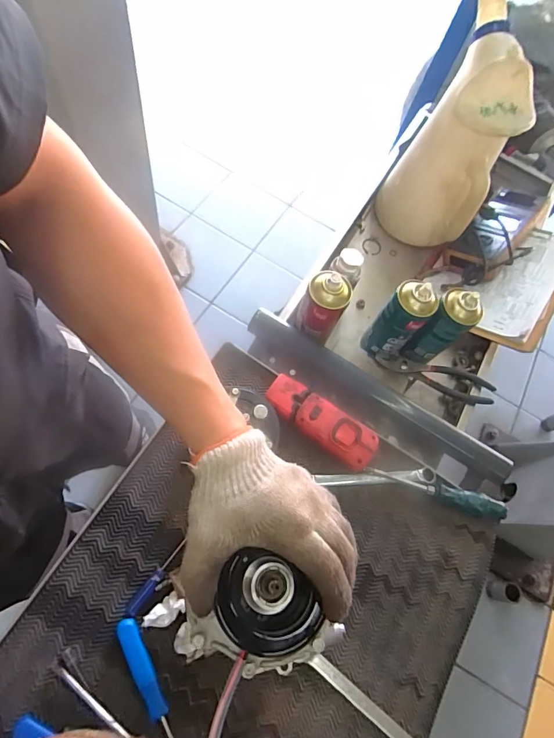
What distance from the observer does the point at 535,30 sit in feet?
3.856

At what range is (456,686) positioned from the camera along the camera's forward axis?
1225 mm

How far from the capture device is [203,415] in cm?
34.1

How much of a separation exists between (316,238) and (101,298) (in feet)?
5.620

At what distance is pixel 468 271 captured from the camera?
763mm

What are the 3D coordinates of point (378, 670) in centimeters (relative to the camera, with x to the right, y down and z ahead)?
(11.7, 34.6, 48.2)

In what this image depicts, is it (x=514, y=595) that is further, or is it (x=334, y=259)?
(x=514, y=595)

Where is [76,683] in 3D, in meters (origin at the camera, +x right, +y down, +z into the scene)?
(-0.204, 0.321, 0.429)

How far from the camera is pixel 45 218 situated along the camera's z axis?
28.4cm

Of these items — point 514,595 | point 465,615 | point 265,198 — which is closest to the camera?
point 465,615

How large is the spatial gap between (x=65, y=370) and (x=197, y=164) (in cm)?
166.3

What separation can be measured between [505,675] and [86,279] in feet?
5.144

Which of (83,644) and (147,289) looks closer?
(147,289)

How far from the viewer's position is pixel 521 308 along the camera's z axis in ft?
2.400

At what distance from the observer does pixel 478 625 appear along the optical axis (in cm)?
129.0

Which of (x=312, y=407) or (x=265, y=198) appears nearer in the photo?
(x=312, y=407)

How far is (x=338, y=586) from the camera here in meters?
0.315

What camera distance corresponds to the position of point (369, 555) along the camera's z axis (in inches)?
20.83

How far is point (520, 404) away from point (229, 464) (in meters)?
1.633

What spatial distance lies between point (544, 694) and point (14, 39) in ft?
5.787

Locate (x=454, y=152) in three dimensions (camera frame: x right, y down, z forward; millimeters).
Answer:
(286, -350, 678)

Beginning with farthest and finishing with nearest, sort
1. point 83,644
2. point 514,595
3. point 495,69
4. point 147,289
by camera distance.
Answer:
1. point 514,595
2. point 495,69
3. point 83,644
4. point 147,289

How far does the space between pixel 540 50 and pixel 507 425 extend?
1223 mm
